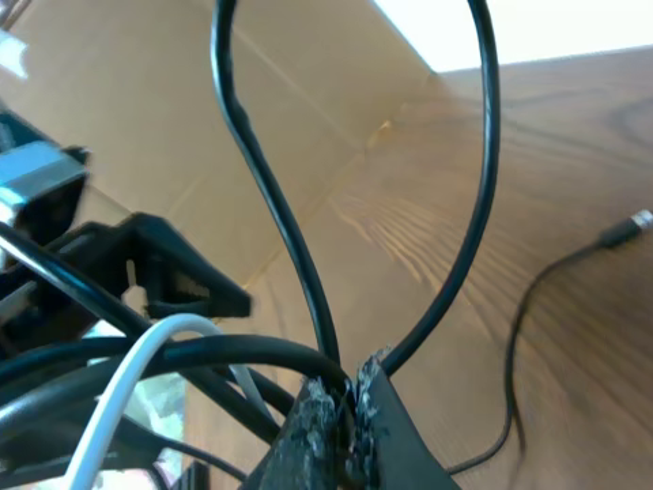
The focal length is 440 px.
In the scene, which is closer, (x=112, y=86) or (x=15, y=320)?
(x=15, y=320)

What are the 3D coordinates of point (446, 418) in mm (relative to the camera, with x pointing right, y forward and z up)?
(101, 366, -145)

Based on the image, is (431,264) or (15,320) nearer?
(15,320)

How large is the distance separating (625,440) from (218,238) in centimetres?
75.9

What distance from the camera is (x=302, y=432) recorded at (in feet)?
0.217

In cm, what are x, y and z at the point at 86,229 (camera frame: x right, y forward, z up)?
(-13.4, 25.0, 0.9)

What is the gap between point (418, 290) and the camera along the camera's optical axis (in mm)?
499

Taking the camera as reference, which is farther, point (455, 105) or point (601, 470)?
point (455, 105)

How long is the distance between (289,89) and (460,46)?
319 mm

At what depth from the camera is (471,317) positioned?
41.3 centimetres

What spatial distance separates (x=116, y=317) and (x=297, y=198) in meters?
0.810

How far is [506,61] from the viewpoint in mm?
679

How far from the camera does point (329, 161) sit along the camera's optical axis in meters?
0.903

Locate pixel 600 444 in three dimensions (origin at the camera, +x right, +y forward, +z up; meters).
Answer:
(0.170, 0.267, -0.123)

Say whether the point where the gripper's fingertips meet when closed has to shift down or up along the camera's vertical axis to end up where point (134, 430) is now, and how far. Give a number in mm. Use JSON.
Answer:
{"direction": "down", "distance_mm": 40}

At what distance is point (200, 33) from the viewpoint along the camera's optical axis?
77.7cm

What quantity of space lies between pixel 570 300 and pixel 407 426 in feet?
1.091

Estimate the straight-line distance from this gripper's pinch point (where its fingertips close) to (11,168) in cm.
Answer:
16.0

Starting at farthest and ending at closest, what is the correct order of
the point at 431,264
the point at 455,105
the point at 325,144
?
the point at 325,144 > the point at 455,105 > the point at 431,264

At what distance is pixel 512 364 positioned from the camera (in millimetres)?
349

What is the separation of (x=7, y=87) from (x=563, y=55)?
860 millimetres

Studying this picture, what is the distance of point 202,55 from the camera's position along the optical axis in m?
0.788

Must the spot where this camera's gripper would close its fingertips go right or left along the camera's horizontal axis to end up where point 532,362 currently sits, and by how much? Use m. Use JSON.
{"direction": "right", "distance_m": 0.157}

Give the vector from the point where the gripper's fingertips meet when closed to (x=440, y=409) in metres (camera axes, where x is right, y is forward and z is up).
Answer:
(0.095, 0.281, -0.106)

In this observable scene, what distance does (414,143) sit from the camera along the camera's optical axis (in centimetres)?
75.6

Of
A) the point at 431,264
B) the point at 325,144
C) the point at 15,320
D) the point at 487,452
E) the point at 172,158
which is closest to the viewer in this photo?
the point at 15,320

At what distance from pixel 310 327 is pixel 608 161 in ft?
1.368
